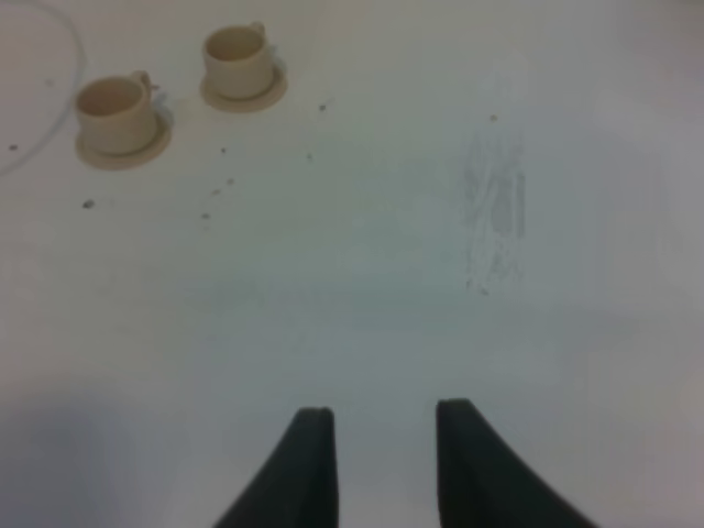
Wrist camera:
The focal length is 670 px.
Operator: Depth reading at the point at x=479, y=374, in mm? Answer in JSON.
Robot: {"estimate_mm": 411}
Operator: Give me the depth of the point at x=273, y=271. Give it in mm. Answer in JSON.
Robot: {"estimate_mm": 464}
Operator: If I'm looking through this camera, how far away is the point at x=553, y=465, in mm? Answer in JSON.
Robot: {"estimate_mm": 376}
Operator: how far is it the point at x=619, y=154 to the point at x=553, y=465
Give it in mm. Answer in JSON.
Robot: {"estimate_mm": 271}
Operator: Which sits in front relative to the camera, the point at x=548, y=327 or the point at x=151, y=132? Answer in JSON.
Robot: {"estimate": "point at x=548, y=327"}
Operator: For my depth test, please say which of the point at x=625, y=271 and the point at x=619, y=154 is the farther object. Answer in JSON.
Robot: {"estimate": "point at x=619, y=154"}
